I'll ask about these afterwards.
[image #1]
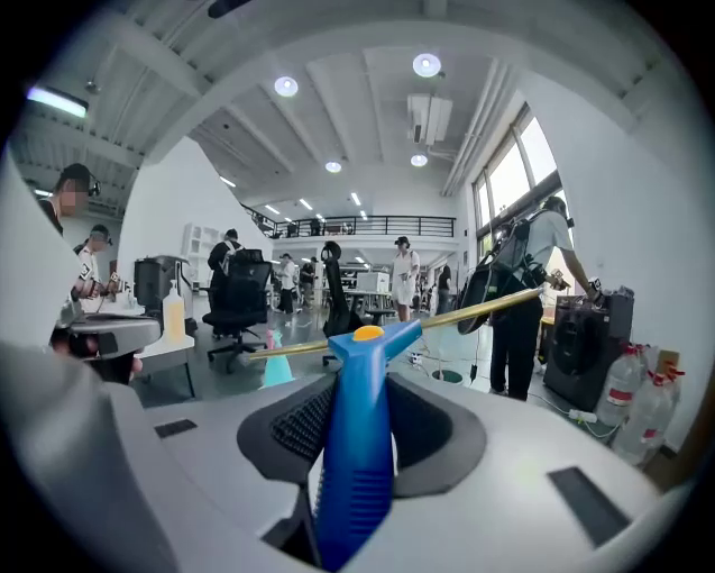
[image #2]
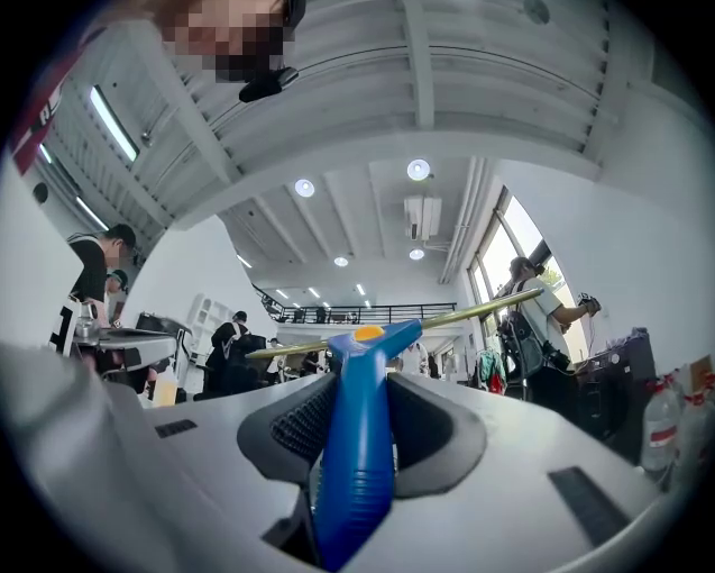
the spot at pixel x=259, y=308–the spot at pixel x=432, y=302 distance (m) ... 6.2
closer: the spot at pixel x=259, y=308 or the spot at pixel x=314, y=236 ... spot at pixel x=259, y=308
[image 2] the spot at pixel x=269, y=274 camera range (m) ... 8.5
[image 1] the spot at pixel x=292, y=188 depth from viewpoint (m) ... 6.8
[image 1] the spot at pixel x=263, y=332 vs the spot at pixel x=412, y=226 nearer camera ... spot at pixel x=263, y=332
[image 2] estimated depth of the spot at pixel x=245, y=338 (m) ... 1.7
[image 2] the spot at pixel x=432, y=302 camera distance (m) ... 6.5
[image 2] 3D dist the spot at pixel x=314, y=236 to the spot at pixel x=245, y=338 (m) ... 6.0
